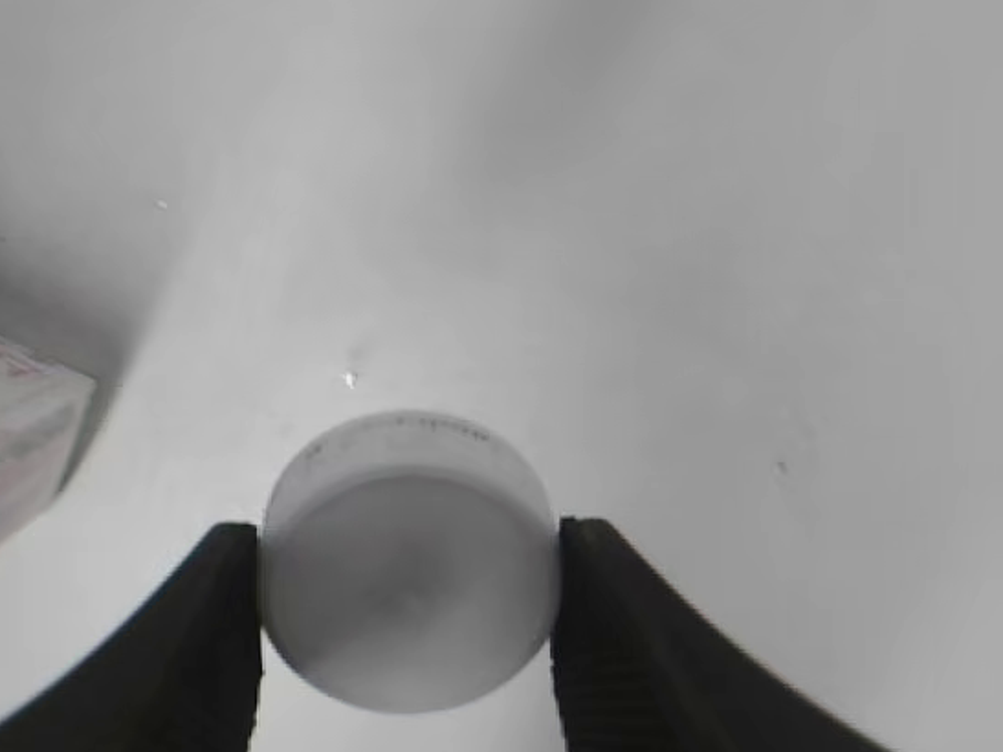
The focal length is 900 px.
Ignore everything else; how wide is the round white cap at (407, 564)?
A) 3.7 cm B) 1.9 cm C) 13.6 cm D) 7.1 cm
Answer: A
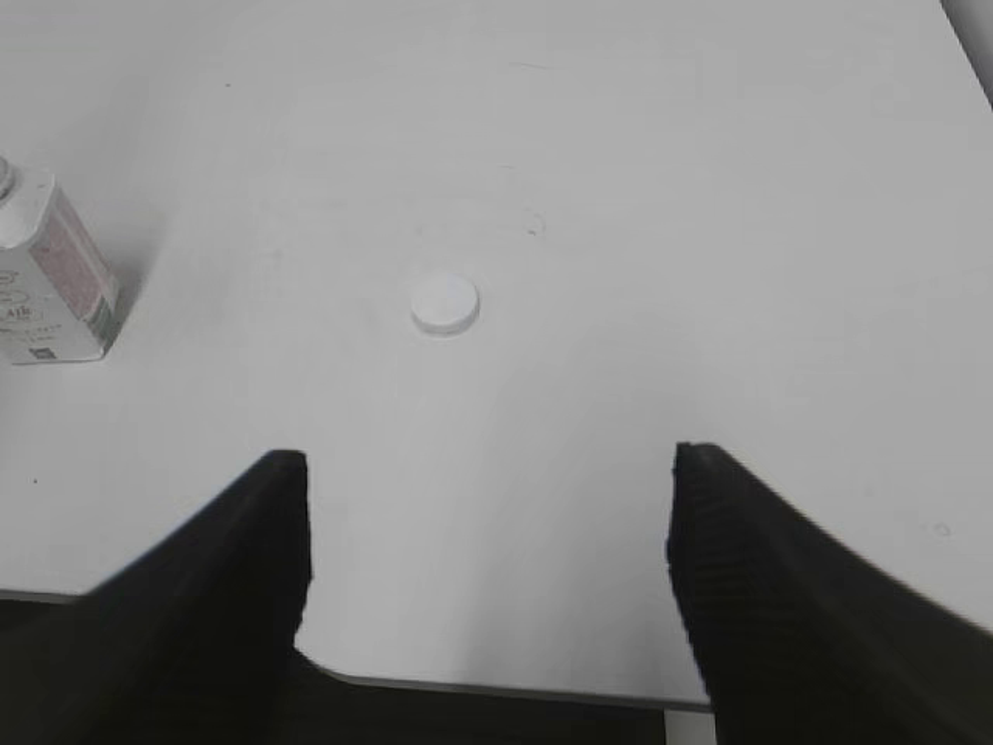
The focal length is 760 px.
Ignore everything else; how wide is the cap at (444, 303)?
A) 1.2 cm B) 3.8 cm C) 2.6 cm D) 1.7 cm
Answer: B
